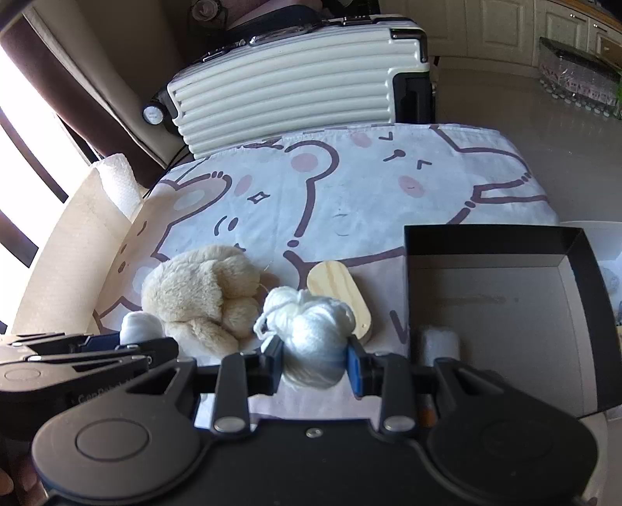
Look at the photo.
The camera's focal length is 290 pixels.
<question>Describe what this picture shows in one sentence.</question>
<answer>A black gripper holds a bundle of white yarn over a cloth printed with cartoon animals, with a fluffy plush, a wooden piece and an open box nearby and a pale suitcase behind.</answer>
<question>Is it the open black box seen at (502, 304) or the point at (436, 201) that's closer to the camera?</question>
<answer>That's the open black box seen at (502, 304).</answer>
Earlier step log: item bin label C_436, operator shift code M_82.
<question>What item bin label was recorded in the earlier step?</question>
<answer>The item bin label recorded was C_436.</answer>
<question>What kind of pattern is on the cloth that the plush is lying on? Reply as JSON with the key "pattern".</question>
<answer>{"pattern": "cartoon animal faces"}</answer>
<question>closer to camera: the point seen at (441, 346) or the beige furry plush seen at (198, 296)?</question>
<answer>the point seen at (441, 346)</answer>
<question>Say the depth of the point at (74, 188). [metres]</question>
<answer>That's 0.461 m.</answer>
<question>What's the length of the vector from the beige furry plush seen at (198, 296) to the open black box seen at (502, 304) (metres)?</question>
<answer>Roughly 0.302 m.</answer>
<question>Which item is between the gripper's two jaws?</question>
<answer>A bundle of white yarn is between the gripper's two jaws.</answer>
